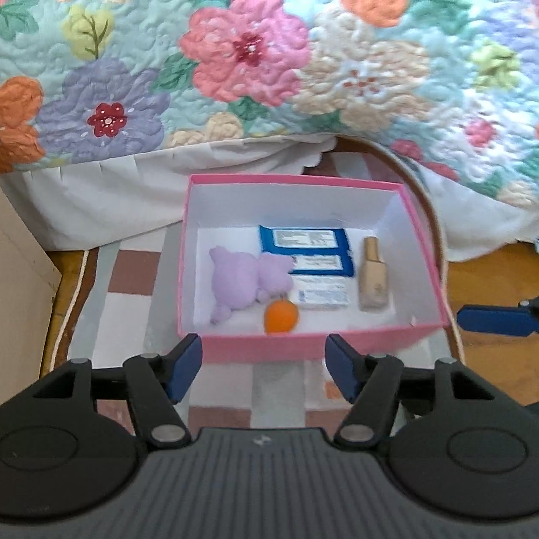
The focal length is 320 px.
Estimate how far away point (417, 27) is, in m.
0.209
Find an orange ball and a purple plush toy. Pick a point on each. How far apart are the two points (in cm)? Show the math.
Orange ball: at (280, 317), depth: about 36.9 cm
Purple plush toy: at (240, 282), depth: about 37.6 cm
Difference in the image plane: about 6.1 cm
Depth difference = 37.6 - 36.9 = 0.7 cm
Straight-line distance = sqrt(difference in the image plane^2 + depth difference^2) = sqrt(6.1^2 + 0.7^2) = 6.1 cm
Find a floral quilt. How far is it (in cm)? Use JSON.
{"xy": [249, 65], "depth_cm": 32.2}
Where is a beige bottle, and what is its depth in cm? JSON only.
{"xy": [372, 275], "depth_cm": 40.6}
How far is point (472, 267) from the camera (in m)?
0.485
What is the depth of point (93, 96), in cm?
28.2
